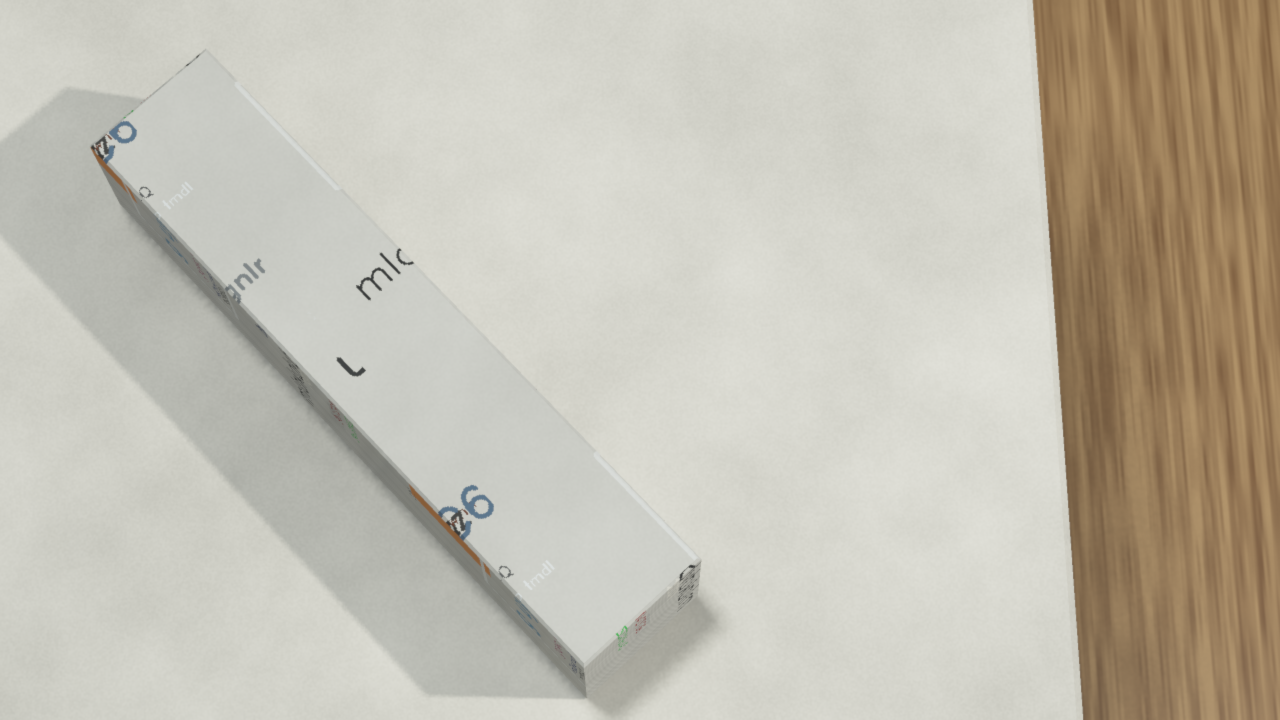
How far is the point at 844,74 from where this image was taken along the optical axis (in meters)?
0.769

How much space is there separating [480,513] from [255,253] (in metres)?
0.089

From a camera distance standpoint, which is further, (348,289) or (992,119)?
(992,119)

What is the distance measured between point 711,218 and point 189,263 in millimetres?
141

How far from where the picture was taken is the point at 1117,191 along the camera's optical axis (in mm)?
1712

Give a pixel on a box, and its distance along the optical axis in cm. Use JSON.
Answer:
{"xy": [399, 373], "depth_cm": 69.7}

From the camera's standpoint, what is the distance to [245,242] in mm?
707

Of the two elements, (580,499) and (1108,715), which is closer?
(580,499)

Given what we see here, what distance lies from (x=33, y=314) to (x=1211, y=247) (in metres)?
1.083

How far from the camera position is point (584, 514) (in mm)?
687

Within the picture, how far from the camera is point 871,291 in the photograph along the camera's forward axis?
751mm

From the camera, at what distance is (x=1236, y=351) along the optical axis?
1683 mm

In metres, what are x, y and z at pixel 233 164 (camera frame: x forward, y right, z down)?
(0.713, -0.104, -0.050)

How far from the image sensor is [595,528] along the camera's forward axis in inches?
26.99

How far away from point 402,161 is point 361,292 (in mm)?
69

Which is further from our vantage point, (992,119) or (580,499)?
(992,119)

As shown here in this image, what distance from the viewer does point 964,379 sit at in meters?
0.744

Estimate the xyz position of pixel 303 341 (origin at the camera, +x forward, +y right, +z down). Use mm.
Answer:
(699, -84, -5)
